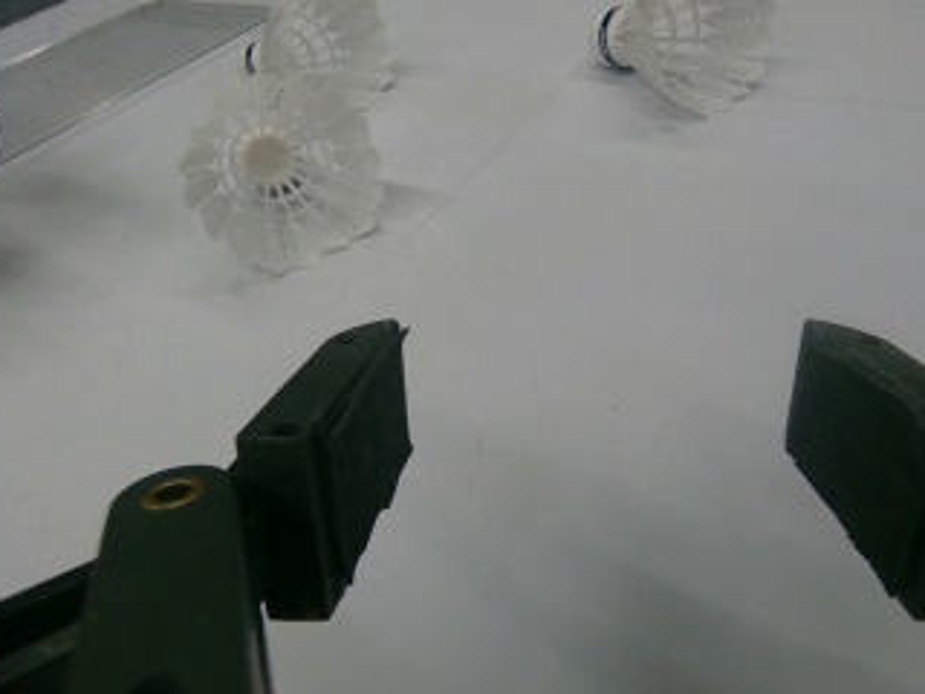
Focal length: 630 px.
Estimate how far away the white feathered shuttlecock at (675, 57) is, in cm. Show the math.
True span ≈ 6.8 cm
Edge pixels: (602, 57), (758, 57)
Span in pixels = 758 − 602 = 156 px
Distance = focal length × true span / span in pixels = 630 × 6.8 / 156 = 27.5 cm
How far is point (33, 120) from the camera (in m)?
0.35
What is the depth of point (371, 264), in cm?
21.7
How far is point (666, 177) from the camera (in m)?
0.23
